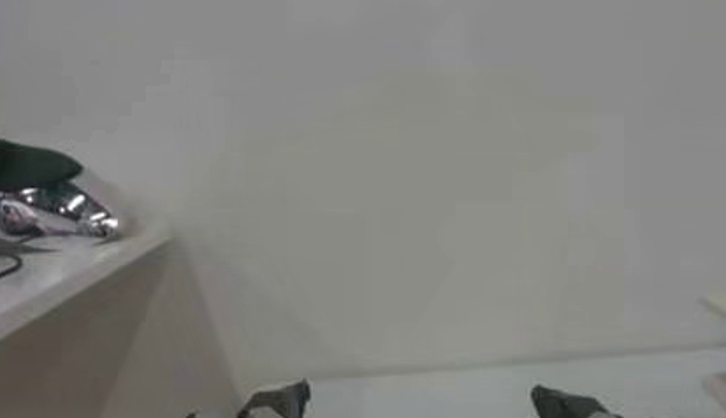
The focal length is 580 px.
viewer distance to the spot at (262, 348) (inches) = 27.6
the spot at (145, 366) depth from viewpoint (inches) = 28.2
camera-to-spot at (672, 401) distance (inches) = 21.5
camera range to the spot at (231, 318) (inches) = 27.5
